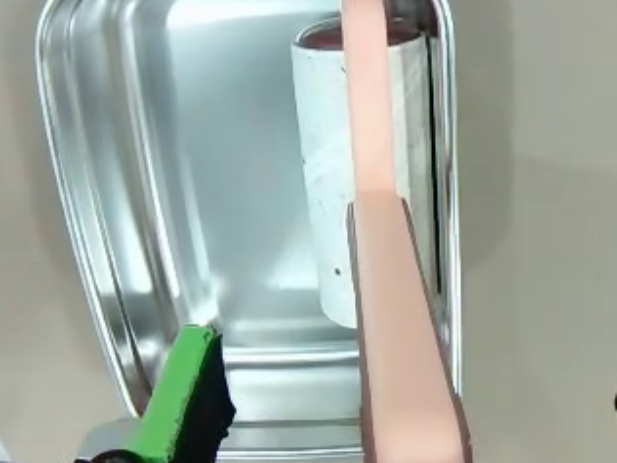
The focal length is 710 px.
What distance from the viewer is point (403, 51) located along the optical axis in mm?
204

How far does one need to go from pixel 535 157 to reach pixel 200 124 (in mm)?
131

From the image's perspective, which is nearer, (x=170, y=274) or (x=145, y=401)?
(x=145, y=401)

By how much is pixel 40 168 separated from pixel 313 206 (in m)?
0.13

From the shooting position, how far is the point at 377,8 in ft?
0.63

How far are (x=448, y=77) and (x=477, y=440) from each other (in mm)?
200

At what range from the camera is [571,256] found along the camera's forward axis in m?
0.28

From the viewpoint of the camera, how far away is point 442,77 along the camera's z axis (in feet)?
0.65

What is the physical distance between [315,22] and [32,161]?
13.4cm

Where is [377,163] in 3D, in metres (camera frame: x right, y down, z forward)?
(0.019, -0.019, 0.199)

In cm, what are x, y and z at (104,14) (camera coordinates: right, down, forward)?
(-7.5, -7.5, 24.0)

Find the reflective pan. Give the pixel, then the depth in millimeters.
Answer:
(104, 137), 253 millimeters

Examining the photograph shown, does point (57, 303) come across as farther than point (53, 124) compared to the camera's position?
Yes

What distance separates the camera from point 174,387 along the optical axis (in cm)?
12.3

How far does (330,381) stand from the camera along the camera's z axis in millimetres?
296

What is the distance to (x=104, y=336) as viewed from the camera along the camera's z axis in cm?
25.0

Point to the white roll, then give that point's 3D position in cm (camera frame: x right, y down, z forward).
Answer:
[319,196], at (0.3, -1.1, 23.2)

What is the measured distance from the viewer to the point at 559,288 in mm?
286

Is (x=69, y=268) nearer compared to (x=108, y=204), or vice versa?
(x=108, y=204)
